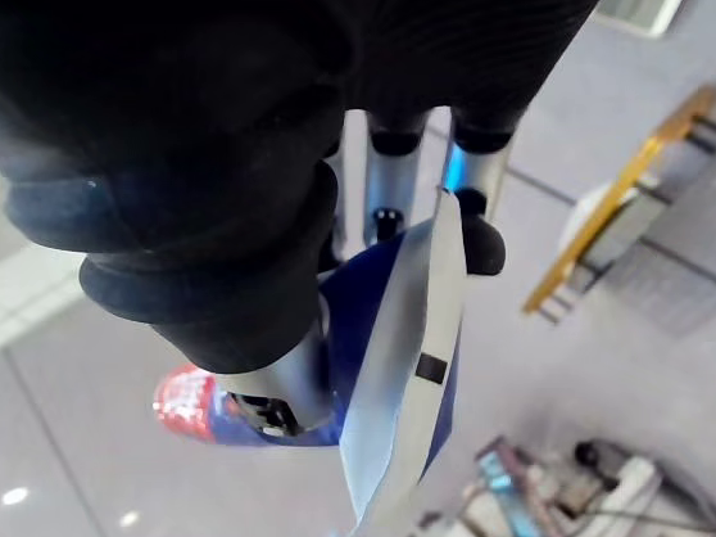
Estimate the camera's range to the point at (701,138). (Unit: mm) Roughly 365 mm
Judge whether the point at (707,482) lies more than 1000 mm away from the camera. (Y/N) N
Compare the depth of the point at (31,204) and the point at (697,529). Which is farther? The point at (697,529)
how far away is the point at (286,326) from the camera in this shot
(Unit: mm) Roughly 82 mm
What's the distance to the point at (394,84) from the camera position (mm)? Roughly 78 mm
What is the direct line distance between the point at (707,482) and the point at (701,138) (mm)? Roughly 618 mm
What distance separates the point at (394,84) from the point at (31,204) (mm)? Roughly 65 mm
